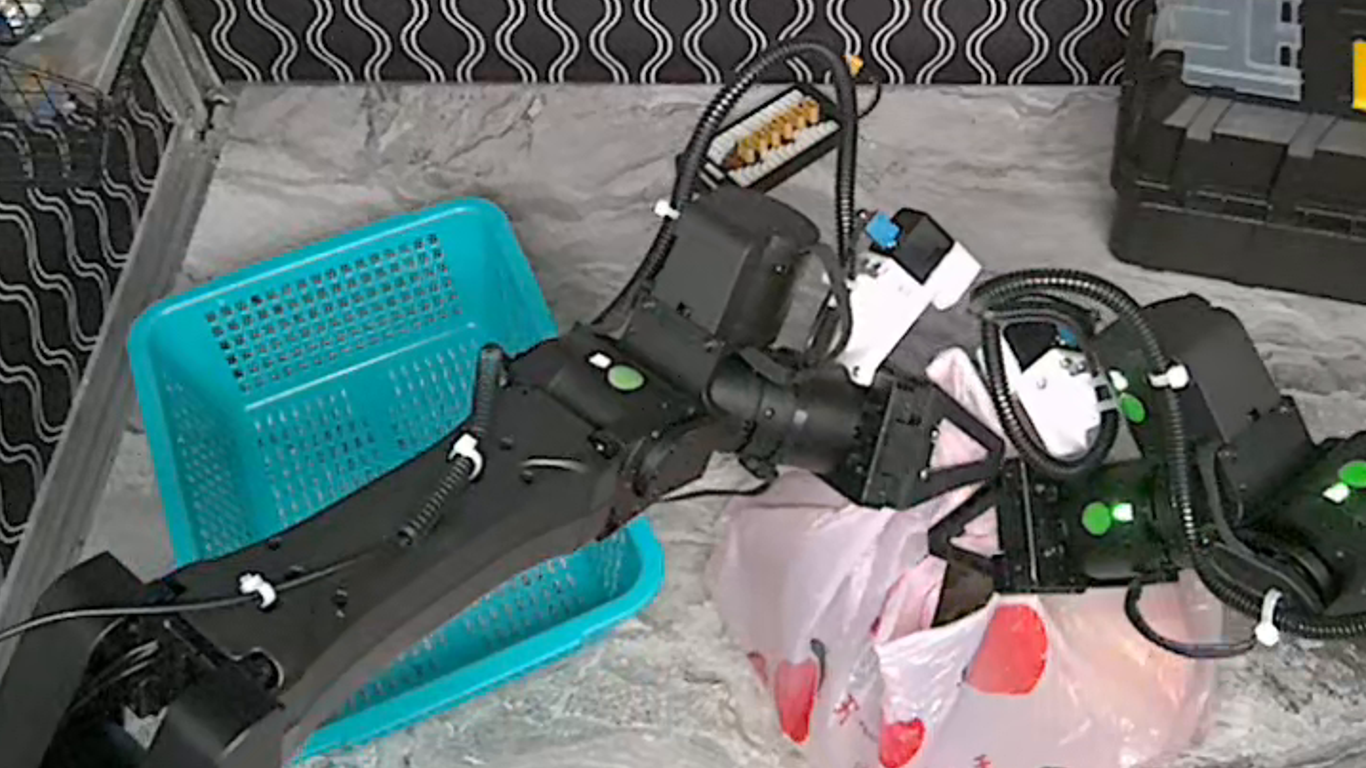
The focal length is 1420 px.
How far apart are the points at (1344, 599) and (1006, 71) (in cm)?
74.8
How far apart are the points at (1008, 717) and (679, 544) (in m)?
0.272
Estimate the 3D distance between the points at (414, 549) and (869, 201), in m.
0.705
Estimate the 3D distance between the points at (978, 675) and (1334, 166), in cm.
43.6
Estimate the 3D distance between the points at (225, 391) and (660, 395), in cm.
51.6
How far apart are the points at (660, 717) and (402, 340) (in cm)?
34.6
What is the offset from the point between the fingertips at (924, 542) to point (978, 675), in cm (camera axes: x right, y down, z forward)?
3.0, 7.4, 0.0
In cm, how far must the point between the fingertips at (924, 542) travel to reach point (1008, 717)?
10.7
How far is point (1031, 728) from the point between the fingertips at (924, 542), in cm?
11.4
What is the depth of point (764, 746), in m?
0.882
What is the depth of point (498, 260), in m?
1.004
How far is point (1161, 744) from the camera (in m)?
0.813
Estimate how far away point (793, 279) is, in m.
0.668
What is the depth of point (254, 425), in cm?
102.1
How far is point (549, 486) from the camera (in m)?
0.563
